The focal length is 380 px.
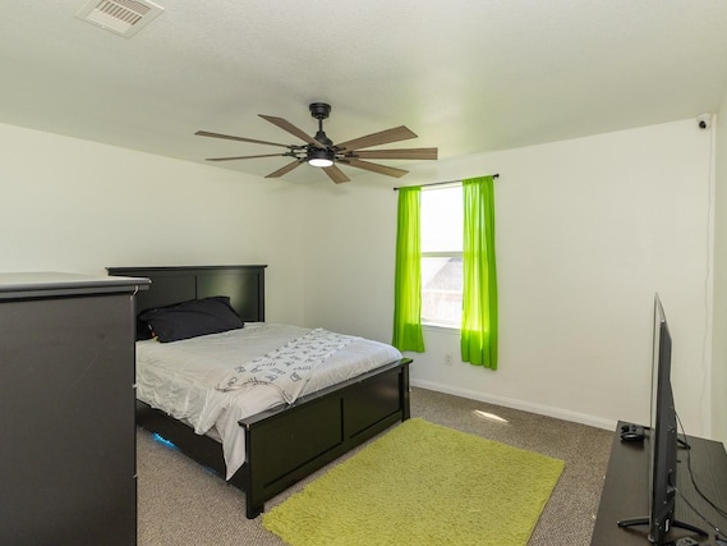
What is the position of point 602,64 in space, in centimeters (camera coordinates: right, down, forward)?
(130, -113, 203)

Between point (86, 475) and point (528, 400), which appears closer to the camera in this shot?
point (86, 475)

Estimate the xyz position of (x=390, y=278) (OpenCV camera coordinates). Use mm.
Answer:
(320, 60, 4452)

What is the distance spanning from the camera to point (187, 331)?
355cm

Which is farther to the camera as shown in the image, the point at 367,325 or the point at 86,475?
the point at 367,325

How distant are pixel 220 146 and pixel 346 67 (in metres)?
1.95

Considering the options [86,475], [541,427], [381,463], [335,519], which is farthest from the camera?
[541,427]

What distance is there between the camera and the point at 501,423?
3234mm

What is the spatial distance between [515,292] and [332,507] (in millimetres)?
2402

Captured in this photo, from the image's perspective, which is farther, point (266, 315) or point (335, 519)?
point (266, 315)

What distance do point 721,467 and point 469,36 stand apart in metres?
2.25

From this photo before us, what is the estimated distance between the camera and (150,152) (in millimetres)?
3828

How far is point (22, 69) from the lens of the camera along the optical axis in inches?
87.6

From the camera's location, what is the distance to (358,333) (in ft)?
15.6

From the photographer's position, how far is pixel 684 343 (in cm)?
280

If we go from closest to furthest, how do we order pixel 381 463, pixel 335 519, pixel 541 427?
pixel 335 519
pixel 381 463
pixel 541 427

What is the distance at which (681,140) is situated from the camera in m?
2.76

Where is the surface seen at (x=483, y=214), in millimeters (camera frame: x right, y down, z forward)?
(1158, -563, 3638)

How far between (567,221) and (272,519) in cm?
311

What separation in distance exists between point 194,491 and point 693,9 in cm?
354

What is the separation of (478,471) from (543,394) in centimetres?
129

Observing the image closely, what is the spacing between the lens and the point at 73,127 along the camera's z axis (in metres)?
3.14

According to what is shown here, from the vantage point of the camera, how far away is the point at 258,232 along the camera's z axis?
4.84 meters
